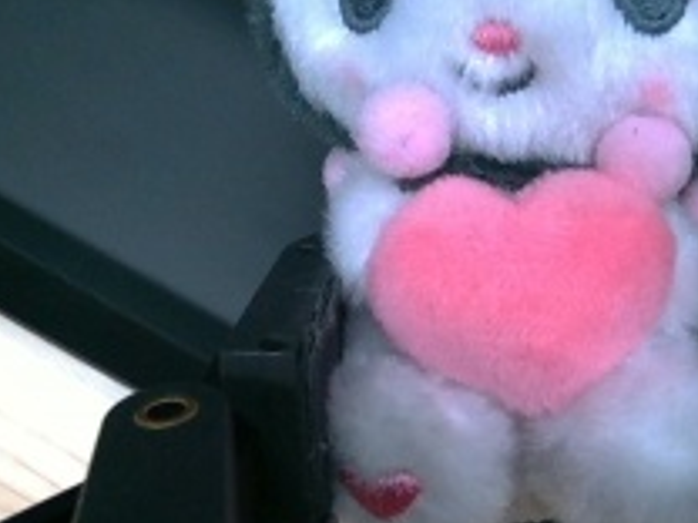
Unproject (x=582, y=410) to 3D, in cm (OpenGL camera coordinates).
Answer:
(2.1, -1.3, -6.2)

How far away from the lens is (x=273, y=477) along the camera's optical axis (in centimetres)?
7.5

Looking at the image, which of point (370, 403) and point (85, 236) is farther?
point (85, 236)

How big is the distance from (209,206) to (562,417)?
3.73 inches

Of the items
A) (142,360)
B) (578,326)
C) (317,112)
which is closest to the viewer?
(578,326)

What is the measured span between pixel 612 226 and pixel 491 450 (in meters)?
0.02

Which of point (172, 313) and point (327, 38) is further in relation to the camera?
point (172, 313)

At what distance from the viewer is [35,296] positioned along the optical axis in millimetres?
130

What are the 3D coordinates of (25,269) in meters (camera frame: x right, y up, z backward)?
(-0.057, -0.002, -0.139)

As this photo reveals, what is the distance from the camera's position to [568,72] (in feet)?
0.22

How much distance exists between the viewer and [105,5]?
147mm

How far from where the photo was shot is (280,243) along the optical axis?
0.14m

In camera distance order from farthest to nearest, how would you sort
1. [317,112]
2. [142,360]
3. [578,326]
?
1. [142,360]
2. [317,112]
3. [578,326]

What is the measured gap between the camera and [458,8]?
68 mm

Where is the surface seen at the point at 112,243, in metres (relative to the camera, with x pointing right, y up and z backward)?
(-0.044, 0.003, -0.146)

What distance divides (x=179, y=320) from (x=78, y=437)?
3.1 cm

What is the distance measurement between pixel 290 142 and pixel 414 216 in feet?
0.26

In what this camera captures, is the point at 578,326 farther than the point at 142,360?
No

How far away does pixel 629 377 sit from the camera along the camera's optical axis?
0.202 feet

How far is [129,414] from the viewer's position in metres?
0.07

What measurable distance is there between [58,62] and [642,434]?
0.13m

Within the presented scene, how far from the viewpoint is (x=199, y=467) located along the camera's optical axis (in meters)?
0.06
